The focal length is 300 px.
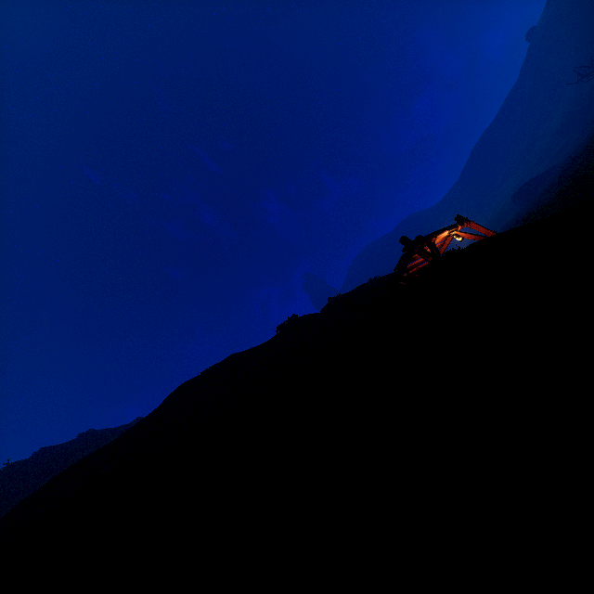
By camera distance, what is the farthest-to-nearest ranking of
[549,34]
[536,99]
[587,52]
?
[536,99], [549,34], [587,52]

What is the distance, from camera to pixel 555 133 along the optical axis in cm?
5706

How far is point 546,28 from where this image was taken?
64.7m

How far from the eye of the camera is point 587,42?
5175 cm

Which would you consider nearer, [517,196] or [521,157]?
[517,196]

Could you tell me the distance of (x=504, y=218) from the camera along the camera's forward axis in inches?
2180

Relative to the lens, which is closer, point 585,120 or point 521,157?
point 585,120

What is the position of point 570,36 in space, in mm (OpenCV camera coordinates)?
(52285, -49800, 56812)

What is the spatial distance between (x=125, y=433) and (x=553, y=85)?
99608 mm

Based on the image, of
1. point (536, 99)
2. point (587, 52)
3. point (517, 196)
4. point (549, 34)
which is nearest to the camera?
point (517, 196)

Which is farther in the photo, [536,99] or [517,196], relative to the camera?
[536,99]

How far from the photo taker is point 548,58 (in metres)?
66.4

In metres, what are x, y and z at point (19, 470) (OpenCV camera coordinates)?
(-23.73, 14.78, 25.36)

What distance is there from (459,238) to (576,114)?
6593cm

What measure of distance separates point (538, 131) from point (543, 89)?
1054 centimetres

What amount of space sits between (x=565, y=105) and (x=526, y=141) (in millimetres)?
16211

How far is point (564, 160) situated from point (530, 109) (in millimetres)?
54390

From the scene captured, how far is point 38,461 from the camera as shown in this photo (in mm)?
26297

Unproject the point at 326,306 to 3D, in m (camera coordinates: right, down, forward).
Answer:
(1.61, 0.54, 16.33)

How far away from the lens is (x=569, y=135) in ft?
171

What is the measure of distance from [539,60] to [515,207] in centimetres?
4547

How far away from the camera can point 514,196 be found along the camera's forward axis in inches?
1948

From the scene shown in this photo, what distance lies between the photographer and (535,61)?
234 feet
